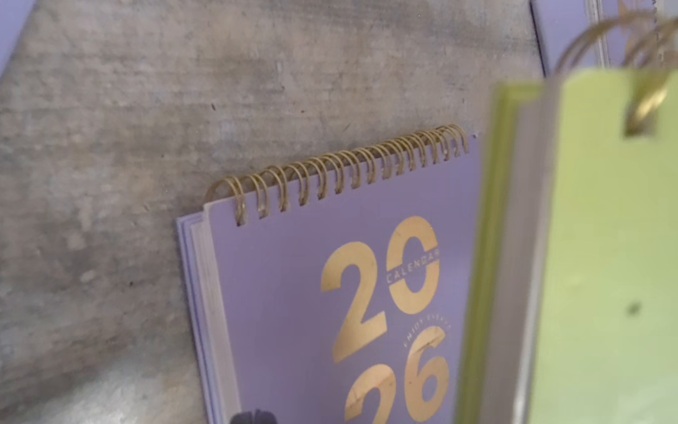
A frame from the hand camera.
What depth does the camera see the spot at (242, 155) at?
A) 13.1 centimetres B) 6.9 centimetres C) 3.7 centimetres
A

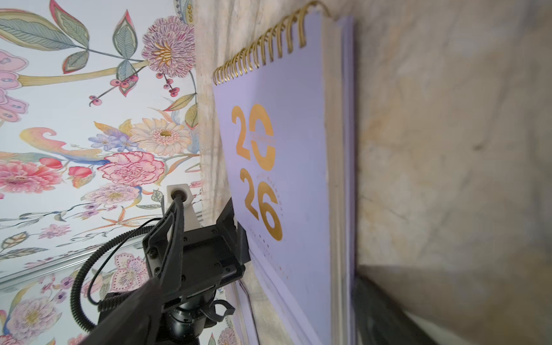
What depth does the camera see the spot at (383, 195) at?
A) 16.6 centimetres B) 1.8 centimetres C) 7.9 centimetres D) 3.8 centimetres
C

